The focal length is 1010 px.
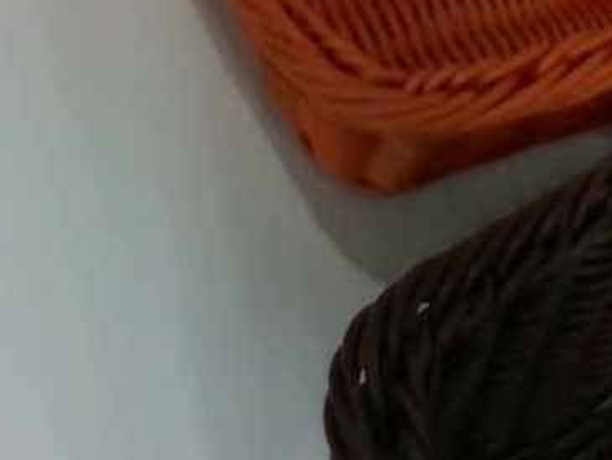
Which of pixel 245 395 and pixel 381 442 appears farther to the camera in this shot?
pixel 245 395

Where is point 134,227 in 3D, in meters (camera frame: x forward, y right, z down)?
(0.293, -0.050, -0.001)

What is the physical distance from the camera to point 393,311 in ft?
0.615

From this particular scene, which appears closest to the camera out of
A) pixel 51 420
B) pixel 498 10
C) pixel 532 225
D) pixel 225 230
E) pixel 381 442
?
pixel 381 442

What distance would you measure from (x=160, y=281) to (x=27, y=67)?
82 mm

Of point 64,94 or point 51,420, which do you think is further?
point 64,94

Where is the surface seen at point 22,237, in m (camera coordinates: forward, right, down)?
(0.285, -0.080, 0.002)

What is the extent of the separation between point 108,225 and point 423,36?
0.120 metres

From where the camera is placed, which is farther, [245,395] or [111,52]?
[111,52]

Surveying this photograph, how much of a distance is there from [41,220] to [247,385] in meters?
0.076

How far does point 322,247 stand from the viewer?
301 mm

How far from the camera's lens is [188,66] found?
1.054 feet

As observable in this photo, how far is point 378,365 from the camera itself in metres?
0.182

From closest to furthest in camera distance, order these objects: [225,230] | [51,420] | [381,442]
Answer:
[381,442], [51,420], [225,230]

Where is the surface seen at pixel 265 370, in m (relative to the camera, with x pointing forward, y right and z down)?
(0.281, -0.011, 0.039)

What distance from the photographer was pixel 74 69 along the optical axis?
0.313m

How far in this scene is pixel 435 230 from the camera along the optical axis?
0.311 m

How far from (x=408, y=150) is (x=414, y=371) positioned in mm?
89

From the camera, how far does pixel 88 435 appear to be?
0.264m

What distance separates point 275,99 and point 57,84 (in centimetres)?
6.9

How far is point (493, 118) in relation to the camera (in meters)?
0.219

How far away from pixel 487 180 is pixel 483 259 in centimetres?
12.7

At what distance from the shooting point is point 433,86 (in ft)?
0.717
